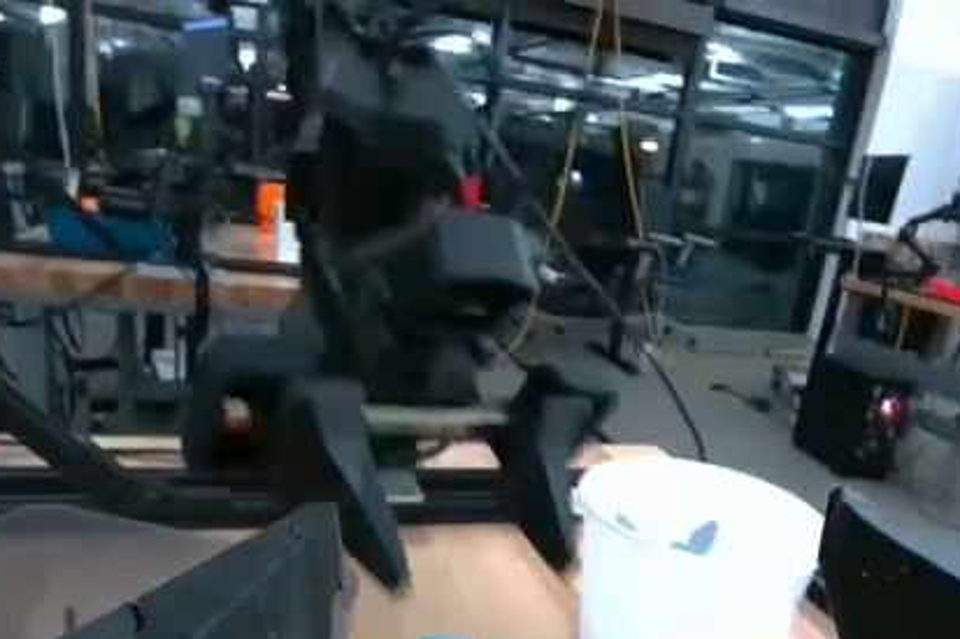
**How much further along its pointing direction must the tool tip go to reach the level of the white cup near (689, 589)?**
240 mm

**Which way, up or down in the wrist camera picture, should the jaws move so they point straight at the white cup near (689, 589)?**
down

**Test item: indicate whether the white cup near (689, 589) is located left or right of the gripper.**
right

